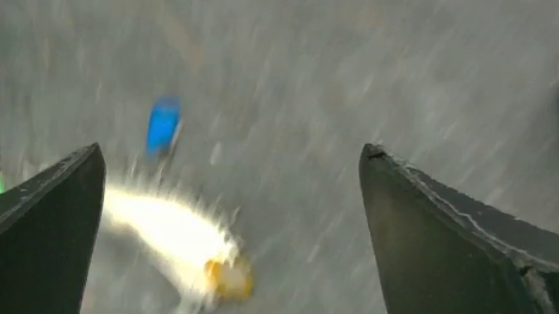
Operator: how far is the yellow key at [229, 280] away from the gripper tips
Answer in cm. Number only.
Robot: 24.5
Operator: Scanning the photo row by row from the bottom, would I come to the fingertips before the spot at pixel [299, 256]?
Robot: no
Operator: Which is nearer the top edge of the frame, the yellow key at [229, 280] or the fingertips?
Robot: the fingertips
